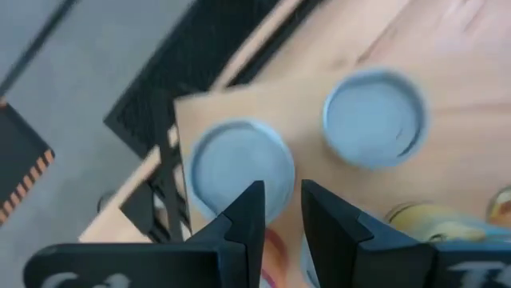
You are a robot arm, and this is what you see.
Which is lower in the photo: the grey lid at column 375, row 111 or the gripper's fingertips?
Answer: In the photo, the gripper's fingertips appear lower than the grey lid at column 375, row 111.
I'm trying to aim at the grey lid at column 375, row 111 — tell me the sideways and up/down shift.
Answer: The move is 6.5 cm to the right and 2.0 cm up.
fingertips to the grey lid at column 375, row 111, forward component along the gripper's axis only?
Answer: 6.6 cm.
